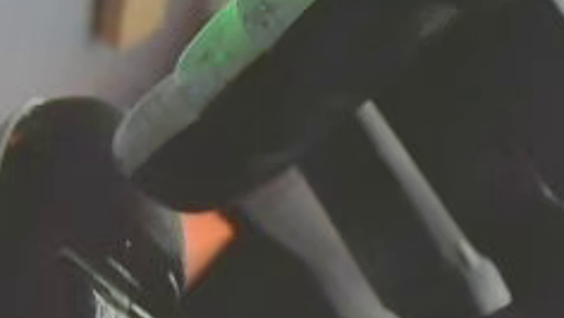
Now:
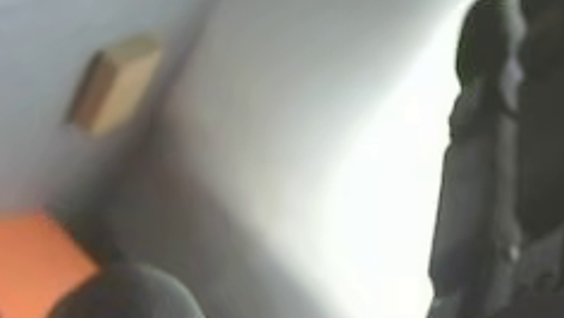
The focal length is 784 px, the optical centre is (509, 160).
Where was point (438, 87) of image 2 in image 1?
out of view
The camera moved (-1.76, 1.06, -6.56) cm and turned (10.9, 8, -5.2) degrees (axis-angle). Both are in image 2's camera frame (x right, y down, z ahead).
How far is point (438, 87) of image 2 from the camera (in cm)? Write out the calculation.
In image 1: out of view, so can't triangulate
Estimated depth ≈ 51.9 cm
